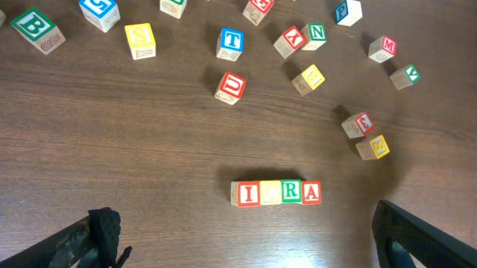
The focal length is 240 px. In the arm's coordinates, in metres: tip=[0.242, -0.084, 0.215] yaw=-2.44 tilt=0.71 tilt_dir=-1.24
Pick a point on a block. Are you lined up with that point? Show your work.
Block: at (33, 25)
Where the gripper would land if it went straight down: (183, 193)
Gap right in the image ≈ -0.173 m
Gap up in the image ≈ 0.180 m
Image right, in the arm's axes = (cos(yaw), sin(yaw)) = (cos(-2.44), sin(-2.44)) = (-0.764, -0.645)
Image up, in the arm's axes = (-sin(yaw), cos(yaw)) = (0.645, -0.764)
Move = gap right · image right + gap up · image up = -0.173 · (-0.764, -0.645) + 0.180 · (0.645, -0.764) = (0.248, -0.026) m
New position = tip + move = (0.242, -0.084) + (0.248, -0.026) = (0.490, -0.110) m
Distance to move = √(0.248² + (-0.026)²) = 0.249 m
Lined up (within 0.02 m)? 0.249 ≥ 0.02, so no
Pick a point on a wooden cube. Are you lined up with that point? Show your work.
Wooden cube: at (141, 41)
Where the gripper would land if it went straight down: (183, 193)
Gap right in the image ≈ -0.063 m
Gap up in the image ≈ 0.183 m
Image right, in the arm's axes = (cos(yaw), sin(yaw)) = (cos(-2.44), sin(-2.44)) = (-0.764, -0.645)
Image up, in the arm's axes = (-sin(yaw), cos(yaw)) = (0.645, -0.764)
Move = gap right · image right + gap up · image up = -0.063 · (-0.764, -0.645) + 0.183 · (0.645, -0.764) = (0.166, -0.099) m
New position = tip + move = (0.242, -0.084) + (0.166, -0.099) = (0.408, -0.183) m
Distance to move = √(0.166² + (-0.099)²) = 0.193 m
Lined up (within 0.02 m)? 0.193 ≥ 0.02, so no
